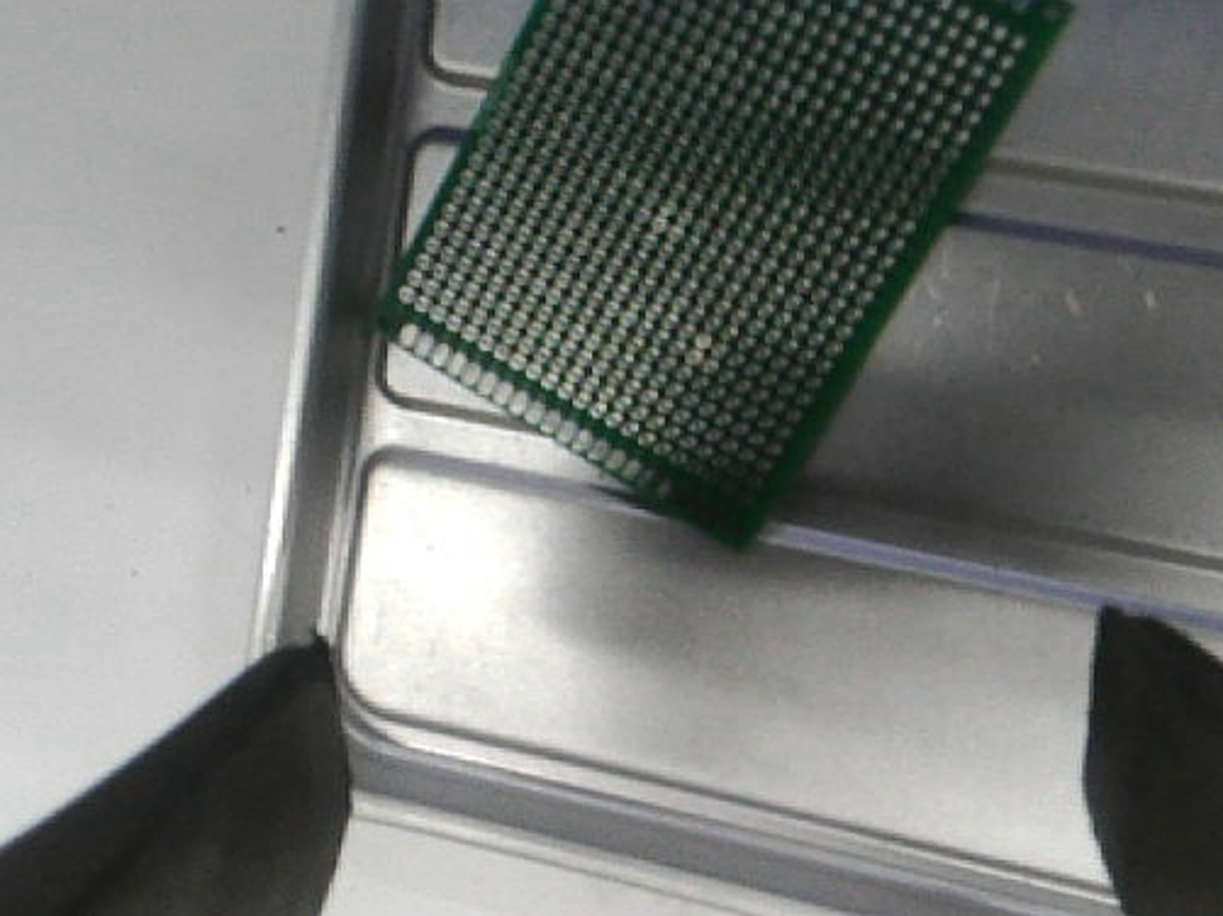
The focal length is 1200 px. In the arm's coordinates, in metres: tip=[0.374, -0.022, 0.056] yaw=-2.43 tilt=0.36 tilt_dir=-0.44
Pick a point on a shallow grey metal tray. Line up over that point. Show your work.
Shallow grey metal tray: at (1173, 383)
Going straight down, the gripper lands at: (770, 619)
Offset right in the image ≈ 0.051 m
Offset up in the image ≈ 0.031 m
Image right, in the arm's axes = (cos(yaw), sin(yaw)) = (cos(-2.43), sin(-2.43)) = (-0.757, -0.653)
Image up, in the arm's axes = (-sin(yaw), cos(yaw)) = (0.653, -0.757)
Move = offset right * image right + offset up * image up = 0.051 * (-0.757, -0.653) + 0.031 * (0.653, -0.757) = (-0.018, -0.057) m
Goal = tip + move = (0.374, -0.022) + (-0.018, -0.057) = (0.356, -0.079) m
Distance to move = sqrt((-0.018)^2 + (-0.057)^2) = 0.060 m
Lined up already (within 0.02 m)? 0.060 >= 0.02, so no
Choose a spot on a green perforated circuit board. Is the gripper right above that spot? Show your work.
Green perforated circuit board: at (761, 81)
Going straight down, the gripper lands at: (770, 619)
Offset right in the image ≈ 0.000 m
Offset up in the image ≈ 0.071 m
Image right, in the arm's axes = (cos(yaw), sin(yaw)) = (cos(-2.43), sin(-2.43)) = (-0.757, -0.653)
Image up, in the arm's axes = (-sin(yaw), cos(yaw)) = (0.653, -0.757)
Move = offset right * image right + offset up * image up = 0.000 * (-0.757, -0.653) + 0.071 * (0.653, -0.757) = (0.046, -0.054) m
Goal = tip + move = (0.374, -0.022) + (0.046, -0.054) = (0.420, -0.076) m
Distance to move = sqrt(0.046^2 + (-0.054)^2) = 0.071 m
Lined up (within 0.02 m)? 0.071 >= 0.02, so no
